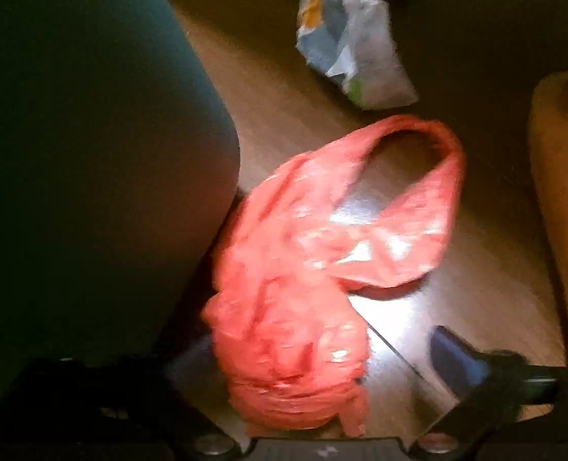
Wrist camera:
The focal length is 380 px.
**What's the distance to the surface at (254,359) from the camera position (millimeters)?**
The camera is 143 mm from the surface at (254,359).

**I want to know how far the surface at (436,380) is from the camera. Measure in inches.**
Estimated at 6.7 in.

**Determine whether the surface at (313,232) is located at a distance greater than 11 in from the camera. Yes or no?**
no

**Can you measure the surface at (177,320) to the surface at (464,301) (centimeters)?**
It's about 15.2 cm.

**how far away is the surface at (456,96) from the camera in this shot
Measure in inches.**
Depth: 9.3 in.

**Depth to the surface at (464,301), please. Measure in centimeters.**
That's 18.3 cm.

